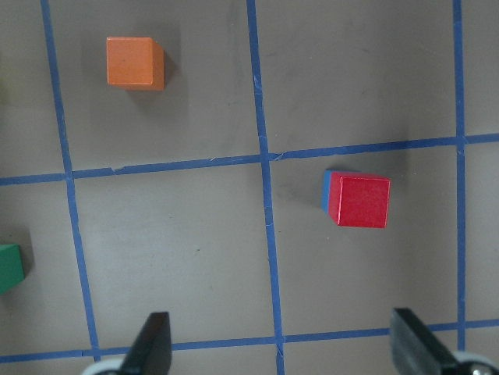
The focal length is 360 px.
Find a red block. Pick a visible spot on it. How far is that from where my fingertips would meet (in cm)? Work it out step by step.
Where the fingertips would meet: pixel (277, 318), depth ≈ 16.0 cm
Red block: pixel (359, 195), depth ≈ 34.7 cm
Ahead = object depth - fingertip depth = 34.7 - 16.0 = 18.7 cm
Right of the fingertips ≈ 9.2 cm
Down from the fingertips ≈ -5.0 cm
Distance = sqrt(ahead^2 + right^2 + down^2) = sqrt(18.7^2 + 9.2^2 + (-5.0)^2) = 21.4 cm
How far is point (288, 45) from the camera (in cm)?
42.4
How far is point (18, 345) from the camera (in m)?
0.486
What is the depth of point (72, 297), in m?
0.474
